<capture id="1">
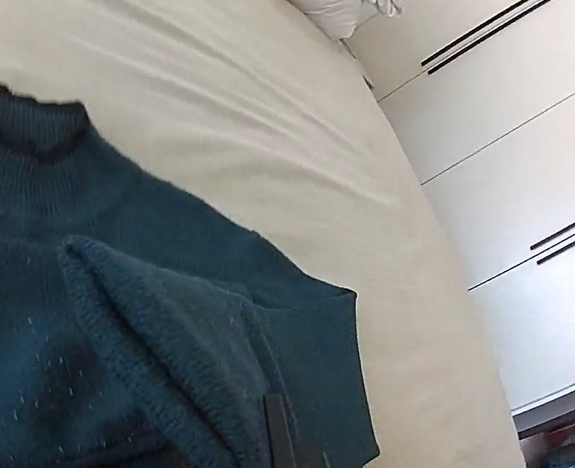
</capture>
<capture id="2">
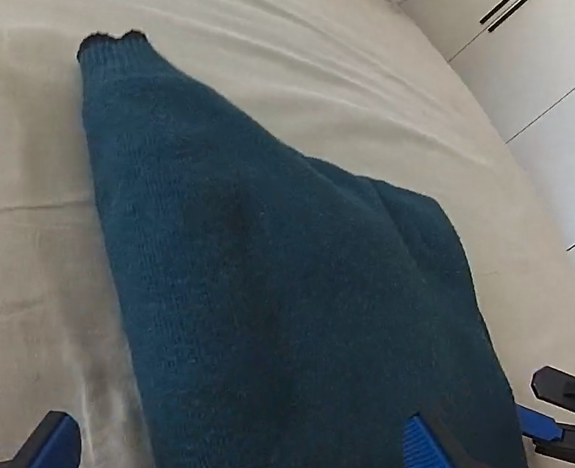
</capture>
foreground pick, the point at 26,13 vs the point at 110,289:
the point at 110,289
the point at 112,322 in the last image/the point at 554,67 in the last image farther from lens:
the point at 554,67 in the last image
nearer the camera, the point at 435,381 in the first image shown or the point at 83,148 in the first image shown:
the point at 83,148 in the first image shown
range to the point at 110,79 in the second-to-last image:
36 cm
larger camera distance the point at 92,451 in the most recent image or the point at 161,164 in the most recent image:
the point at 161,164 in the most recent image
